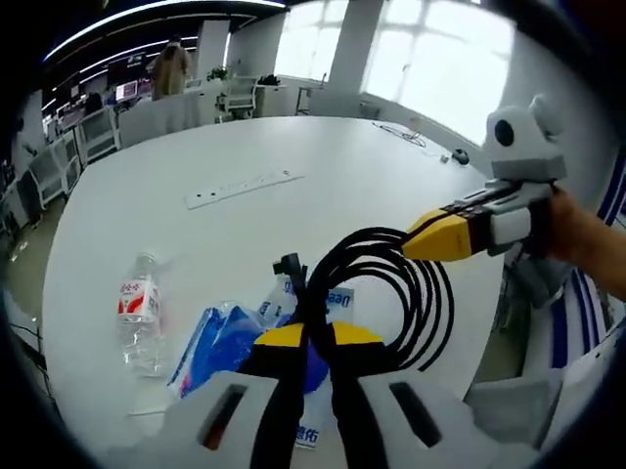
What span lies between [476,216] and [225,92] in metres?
3.365

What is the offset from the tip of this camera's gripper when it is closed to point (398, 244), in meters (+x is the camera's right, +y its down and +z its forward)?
(0.057, -0.042, 0.010)

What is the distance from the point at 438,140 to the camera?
1830 mm

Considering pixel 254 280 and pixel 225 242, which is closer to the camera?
pixel 254 280

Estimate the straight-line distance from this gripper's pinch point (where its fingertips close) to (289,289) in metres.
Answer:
0.147

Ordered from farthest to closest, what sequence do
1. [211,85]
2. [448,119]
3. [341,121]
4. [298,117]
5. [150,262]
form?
1. [211,85]
2. [448,119]
3. [341,121]
4. [298,117]
5. [150,262]

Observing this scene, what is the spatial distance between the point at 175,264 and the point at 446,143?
2.434 m

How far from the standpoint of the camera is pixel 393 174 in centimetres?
66.0

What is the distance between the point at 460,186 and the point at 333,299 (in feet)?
2.963

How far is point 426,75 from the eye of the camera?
1610 mm

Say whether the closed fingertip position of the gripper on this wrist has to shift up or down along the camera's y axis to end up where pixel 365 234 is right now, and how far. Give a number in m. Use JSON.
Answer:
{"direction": "up", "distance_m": 0.049}

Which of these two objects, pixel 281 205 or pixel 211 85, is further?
pixel 211 85

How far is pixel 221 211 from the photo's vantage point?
0.365 m

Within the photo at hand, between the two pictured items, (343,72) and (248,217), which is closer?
(248,217)

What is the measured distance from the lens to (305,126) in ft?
2.919

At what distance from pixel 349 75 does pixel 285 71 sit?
70.00 inches

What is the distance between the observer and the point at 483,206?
113 millimetres

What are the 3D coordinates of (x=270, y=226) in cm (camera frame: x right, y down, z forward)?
(-8.7, -1.1, 36.4)

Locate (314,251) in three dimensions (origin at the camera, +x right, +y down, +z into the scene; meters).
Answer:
(-0.007, 0.032, 0.341)

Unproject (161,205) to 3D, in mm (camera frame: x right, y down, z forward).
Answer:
(-333, -57, 342)

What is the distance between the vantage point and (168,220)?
1.052 feet

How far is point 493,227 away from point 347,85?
3.093m

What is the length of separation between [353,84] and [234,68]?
14.219ft

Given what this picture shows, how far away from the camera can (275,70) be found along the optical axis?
3.360m

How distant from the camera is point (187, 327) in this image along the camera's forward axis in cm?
20.2

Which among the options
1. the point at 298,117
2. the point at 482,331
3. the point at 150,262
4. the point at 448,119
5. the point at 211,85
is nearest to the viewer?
the point at 150,262

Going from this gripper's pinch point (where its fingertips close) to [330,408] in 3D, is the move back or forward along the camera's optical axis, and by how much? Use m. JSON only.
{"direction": "forward", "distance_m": 0.037}
